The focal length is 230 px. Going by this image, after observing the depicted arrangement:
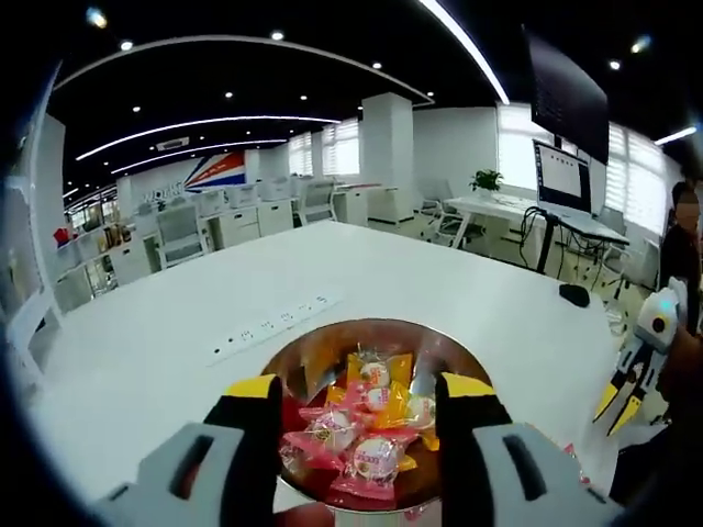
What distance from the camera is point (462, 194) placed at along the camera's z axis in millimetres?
4226

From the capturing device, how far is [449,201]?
2037 millimetres

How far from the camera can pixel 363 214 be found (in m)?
3.139

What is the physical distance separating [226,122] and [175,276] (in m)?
5.611

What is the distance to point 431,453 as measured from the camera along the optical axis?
6.17 inches

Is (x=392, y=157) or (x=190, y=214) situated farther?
(x=392, y=157)

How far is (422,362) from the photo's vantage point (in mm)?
226

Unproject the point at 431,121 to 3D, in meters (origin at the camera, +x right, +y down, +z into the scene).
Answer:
(1.557, -3.170, 4.130)

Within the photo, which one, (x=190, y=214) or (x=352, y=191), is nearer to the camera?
(x=190, y=214)

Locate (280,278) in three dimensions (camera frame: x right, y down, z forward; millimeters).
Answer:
(-197, 27, 559)

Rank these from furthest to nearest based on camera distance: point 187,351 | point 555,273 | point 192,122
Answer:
1. point 192,122
2. point 555,273
3. point 187,351

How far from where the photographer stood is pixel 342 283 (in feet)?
1.729

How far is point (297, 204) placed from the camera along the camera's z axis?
247.8 cm

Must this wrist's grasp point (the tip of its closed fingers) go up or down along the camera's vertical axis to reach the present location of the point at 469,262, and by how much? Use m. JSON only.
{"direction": "up", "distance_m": 0.064}

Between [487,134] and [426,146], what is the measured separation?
138.2 centimetres

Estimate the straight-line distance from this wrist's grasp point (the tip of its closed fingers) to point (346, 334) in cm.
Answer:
12.3

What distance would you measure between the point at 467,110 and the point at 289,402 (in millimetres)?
5242

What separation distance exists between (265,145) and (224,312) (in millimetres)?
7051

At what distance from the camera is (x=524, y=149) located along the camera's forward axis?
3.109 meters

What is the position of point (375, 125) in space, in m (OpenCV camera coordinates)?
(0.295, -2.636, 3.730)

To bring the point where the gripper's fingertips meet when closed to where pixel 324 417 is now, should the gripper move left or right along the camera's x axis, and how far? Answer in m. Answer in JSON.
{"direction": "left", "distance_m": 0.025}

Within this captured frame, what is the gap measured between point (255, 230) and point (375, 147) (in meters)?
2.879

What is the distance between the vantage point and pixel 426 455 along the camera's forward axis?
0.518 feet

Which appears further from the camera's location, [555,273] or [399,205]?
[399,205]

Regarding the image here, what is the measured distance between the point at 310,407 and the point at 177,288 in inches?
22.37

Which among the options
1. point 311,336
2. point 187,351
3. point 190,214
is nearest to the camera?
point 311,336

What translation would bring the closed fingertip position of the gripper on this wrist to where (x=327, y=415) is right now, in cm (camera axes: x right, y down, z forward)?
(-2.3, 7.0, 3.6)
